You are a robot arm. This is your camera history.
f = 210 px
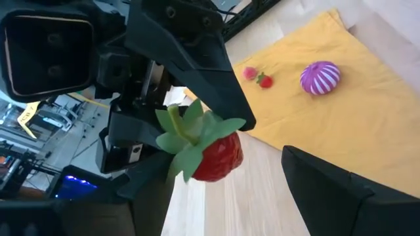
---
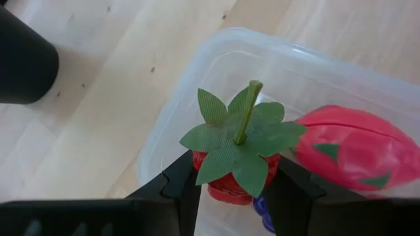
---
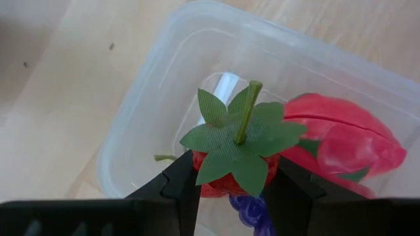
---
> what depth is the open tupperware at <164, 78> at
0.166 m
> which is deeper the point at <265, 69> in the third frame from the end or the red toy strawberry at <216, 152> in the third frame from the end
the point at <265, 69> in the third frame from the end
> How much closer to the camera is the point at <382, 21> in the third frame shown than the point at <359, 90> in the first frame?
0.146 m
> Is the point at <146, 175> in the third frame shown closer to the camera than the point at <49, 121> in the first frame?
yes
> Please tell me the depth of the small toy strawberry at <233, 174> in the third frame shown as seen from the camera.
0.067 m
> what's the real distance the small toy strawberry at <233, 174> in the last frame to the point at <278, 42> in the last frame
0.122 m
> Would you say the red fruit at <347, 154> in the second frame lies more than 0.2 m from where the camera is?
no
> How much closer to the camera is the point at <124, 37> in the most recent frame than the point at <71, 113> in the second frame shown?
0.049 m
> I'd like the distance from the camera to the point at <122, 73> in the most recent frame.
0.172 m
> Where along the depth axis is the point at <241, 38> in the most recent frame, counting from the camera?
0.159 m
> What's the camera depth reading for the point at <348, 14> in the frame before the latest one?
0.169 m
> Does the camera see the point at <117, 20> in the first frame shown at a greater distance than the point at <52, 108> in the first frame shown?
no
